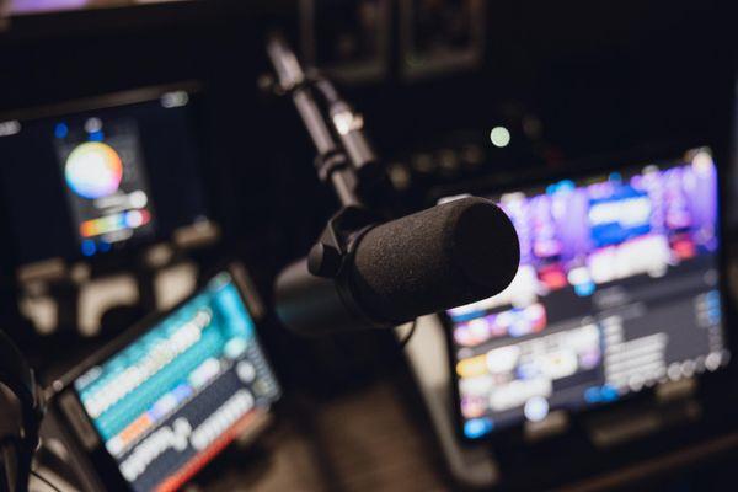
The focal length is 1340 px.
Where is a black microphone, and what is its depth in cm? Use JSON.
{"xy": [406, 271], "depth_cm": 85.3}
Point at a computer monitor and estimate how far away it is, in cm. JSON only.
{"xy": [597, 294], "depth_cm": 119.8}
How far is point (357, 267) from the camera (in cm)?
89.3
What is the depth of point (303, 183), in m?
1.311
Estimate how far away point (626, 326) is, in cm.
121.0
